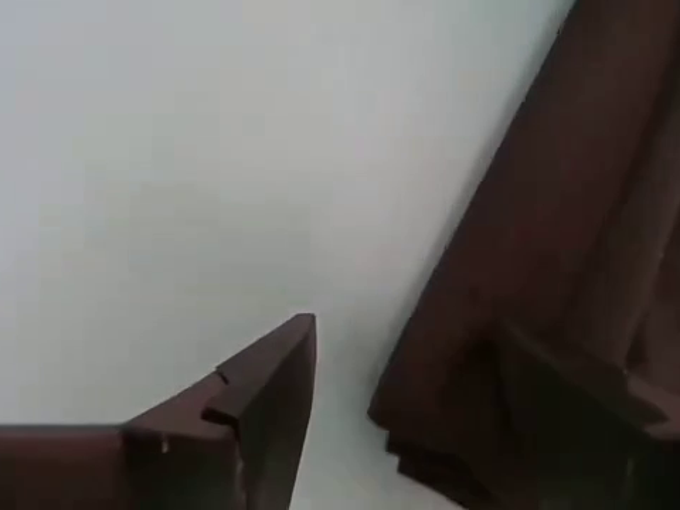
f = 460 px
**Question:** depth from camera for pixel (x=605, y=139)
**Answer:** 12.5 centimetres

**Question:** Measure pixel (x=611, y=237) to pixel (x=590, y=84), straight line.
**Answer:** 4.4 centimetres

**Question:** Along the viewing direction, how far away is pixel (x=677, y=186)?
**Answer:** 12.3 centimetres

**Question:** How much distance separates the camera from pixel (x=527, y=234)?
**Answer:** 12.1 centimetres

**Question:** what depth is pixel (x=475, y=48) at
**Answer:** 13.6 centimetres

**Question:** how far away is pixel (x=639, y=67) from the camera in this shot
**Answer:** 12.8 centimetres

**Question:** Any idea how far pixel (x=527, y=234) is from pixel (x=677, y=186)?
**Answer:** 4.6 centimetres

